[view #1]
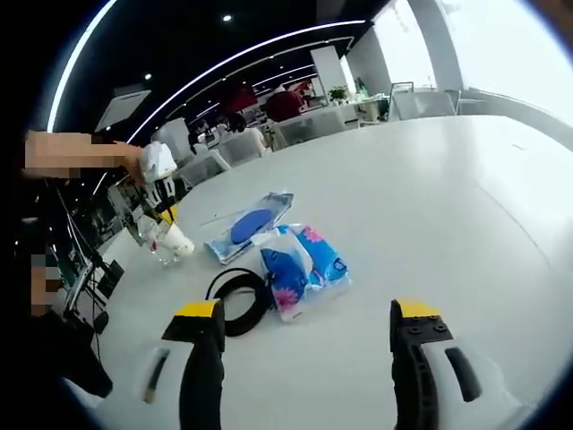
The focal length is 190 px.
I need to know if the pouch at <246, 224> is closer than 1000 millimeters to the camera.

Yes.

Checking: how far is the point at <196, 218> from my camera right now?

~641 millimeters.

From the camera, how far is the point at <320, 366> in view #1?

~162 millimeters.

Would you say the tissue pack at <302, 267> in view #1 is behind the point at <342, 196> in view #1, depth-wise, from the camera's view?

No.

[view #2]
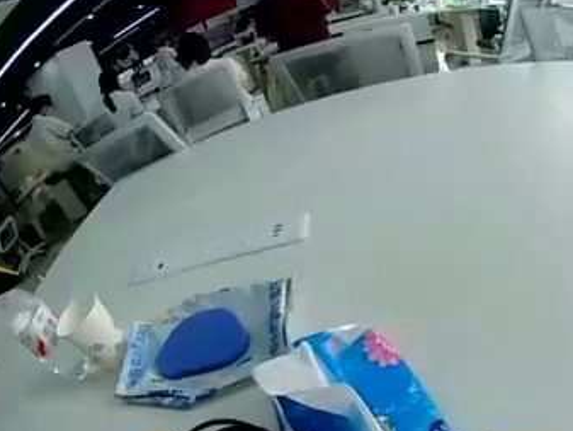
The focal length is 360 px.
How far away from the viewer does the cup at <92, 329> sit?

~364 millimeters.

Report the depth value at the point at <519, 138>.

~468 millimeters.

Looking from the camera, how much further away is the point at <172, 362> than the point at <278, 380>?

~125 millimeters.

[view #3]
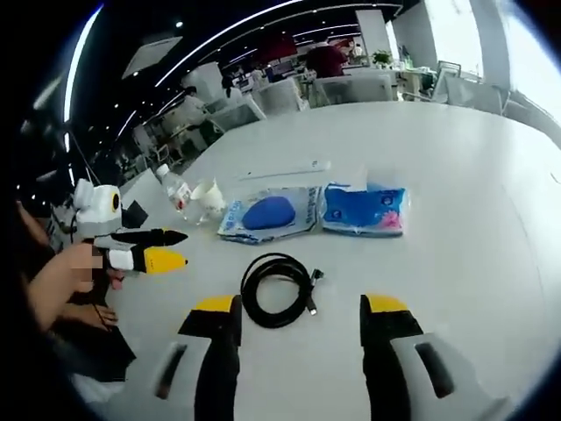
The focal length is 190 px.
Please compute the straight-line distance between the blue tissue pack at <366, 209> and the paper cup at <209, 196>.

~326 millimeters.

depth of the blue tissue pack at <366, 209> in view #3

~284 millimeters.

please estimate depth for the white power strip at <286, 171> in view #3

~494 millimeters.

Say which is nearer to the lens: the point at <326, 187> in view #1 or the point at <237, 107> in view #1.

The point at <326, 187> in view #1.

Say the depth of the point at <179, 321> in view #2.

~401 millimeters.

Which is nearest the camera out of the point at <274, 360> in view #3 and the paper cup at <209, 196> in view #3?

The point at <274, 360> in view #3.

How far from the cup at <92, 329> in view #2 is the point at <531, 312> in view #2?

~458 millimeters.

